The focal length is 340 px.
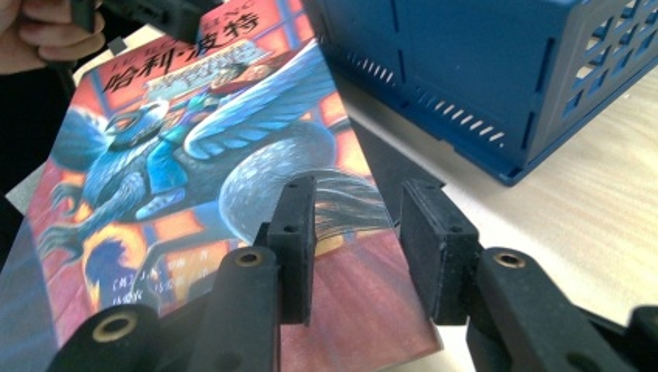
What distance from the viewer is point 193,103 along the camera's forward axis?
191mm

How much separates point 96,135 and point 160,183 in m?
0.071

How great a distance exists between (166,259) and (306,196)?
0.077 metres

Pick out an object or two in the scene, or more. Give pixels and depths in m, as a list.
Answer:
- organizer [480, 70]: 0.151 m

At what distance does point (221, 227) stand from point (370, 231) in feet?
0.209

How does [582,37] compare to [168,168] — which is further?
[168,168]

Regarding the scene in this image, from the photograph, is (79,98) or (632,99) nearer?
(632,99)

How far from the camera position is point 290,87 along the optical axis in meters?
0.175

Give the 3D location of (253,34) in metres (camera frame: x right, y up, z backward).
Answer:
(-0.045, 0.093, -0.205)

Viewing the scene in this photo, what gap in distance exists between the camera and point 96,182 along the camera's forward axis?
17.9 centimetres

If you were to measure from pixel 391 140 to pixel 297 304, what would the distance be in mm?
160

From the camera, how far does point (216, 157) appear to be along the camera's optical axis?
16.5 cm

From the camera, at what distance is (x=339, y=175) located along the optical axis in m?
0.130

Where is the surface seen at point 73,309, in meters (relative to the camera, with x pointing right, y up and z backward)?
(-0.101, -0.049, -0.133)

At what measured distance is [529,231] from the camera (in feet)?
0.529

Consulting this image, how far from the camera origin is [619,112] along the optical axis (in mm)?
183

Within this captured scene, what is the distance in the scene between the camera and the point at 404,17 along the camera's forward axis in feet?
0.558

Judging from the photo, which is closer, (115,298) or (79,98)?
(115,298)
